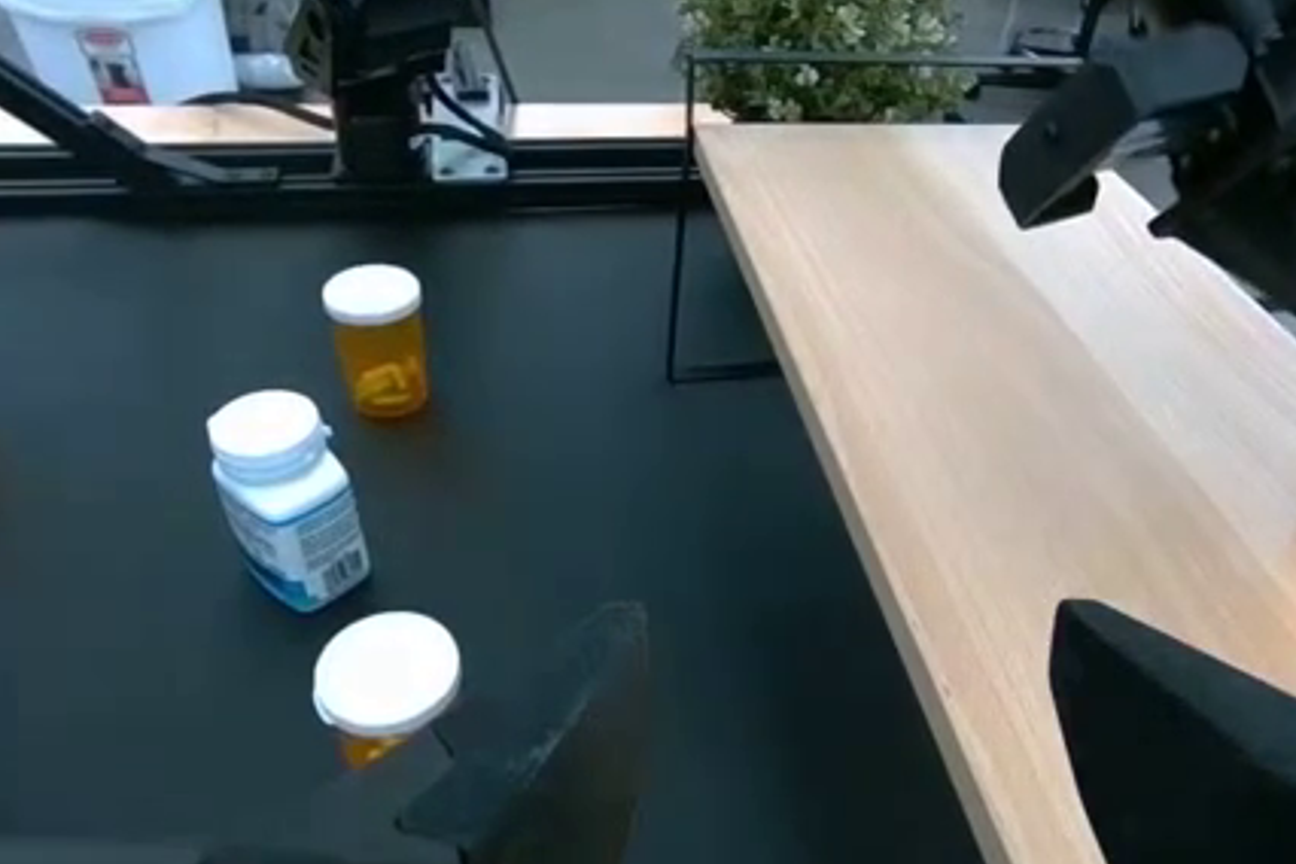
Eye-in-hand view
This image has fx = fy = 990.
Between saying the white bottle at (278, 470) is on the photo's right and saying it is on the photo's left, which is the mistake, the first or the second?
=> The first.
Should the camera swing right or left to bring the white bottle at (278, 470) toward the centre of the view?
=> Left.
